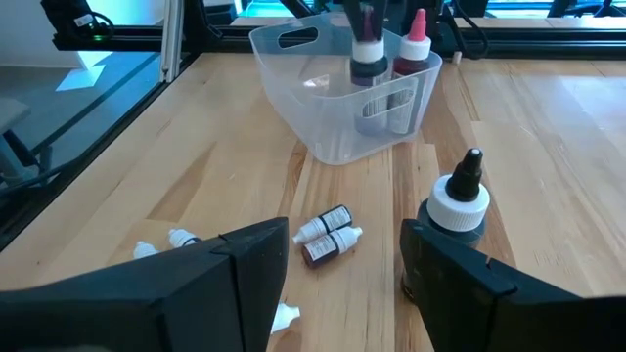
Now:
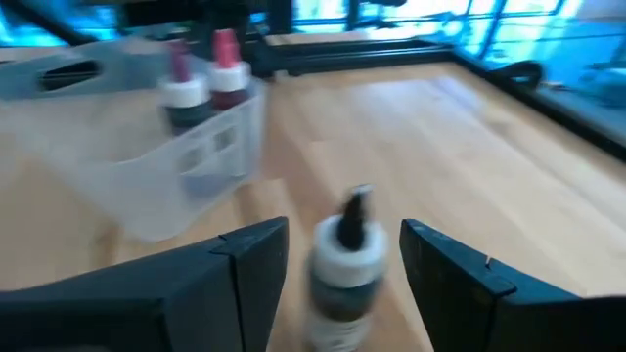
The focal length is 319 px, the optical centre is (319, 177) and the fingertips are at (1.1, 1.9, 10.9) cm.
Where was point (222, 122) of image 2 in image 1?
[397, 85]
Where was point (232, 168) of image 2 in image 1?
[396, 126]
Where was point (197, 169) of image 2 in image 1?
[370, 119]
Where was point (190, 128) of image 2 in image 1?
[369, 86]
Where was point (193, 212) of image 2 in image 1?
[358, 153]
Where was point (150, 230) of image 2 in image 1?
[326, 156]
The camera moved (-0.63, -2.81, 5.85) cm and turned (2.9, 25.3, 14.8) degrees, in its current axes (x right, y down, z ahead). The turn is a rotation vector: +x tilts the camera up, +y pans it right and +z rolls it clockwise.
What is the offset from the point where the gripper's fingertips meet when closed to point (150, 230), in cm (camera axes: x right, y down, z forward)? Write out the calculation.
Same point in image 1: (326, 156)
Lens distortion: small
Without the rotation = (326, 156) rotated by (-2.9, -25.3, -14.8) degrees = (174, 189)
Parallax in y = 189 - 230 = -41 px
Pixels from centre = 189 - 177 = 12 px
Depth = (focal length * move down - pixels from centre * move ahead) / parallax = (319 * (-2.81) - 12 * 5.85) / (-41) = (-896.39 - 70.2) / (-41) = -966.59 / (-41) = 23.6 cm
Right of the camera = (x - centre x) * depth / focal length = (150 - 319) * 23.6 / 319 = -12.5 cm
Down from the camera = (y - centre y) * depth / focal length = (230 - 177) * 23.6 / 319 = 3.9 cm
From the fingertips = (right, down, depth) - fingertips = (-12.5, 3.9, 23.6) - (1.1, 1.9, 10.9) = (-13.6, 2.0, 12.7) cm
Between the fingers? no
